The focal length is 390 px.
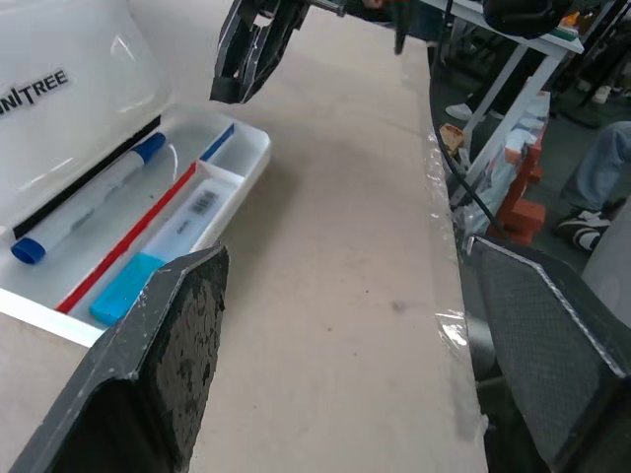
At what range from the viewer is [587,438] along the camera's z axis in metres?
0.06

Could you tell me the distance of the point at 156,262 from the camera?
0.20m

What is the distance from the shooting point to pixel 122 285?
18.6 cm

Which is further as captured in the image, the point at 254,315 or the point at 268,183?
the point at 268,183

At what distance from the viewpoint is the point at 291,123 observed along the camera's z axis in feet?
1.09

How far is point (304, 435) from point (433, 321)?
103 millimetres

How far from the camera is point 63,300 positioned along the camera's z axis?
17.2cm

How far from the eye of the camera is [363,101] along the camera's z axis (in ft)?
1.30

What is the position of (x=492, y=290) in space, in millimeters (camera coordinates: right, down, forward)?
(40, 12, 88)

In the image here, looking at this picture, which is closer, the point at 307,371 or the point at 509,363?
the point at 509,363

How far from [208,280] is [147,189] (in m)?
0.18

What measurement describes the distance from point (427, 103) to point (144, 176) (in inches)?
12.77

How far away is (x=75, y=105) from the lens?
22.6 centimetres

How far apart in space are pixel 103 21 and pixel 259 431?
0.868 feet

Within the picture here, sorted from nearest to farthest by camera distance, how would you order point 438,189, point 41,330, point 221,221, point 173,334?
point 173,334 < point 41,330 < point 221,221 < point 438,189

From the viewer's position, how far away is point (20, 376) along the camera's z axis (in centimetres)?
15.4

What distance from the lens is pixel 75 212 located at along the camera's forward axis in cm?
21.0

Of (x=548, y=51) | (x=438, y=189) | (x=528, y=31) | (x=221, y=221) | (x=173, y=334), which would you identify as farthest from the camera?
(x=548, y=51)

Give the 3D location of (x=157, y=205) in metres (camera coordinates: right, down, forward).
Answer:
(-0.091, -0.019, 0.223)

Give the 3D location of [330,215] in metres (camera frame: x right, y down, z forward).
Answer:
(0.011, -0.016, 0.269)

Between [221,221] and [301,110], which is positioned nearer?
[221,221]

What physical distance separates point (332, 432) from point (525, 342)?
0.12 meters

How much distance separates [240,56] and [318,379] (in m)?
0.19
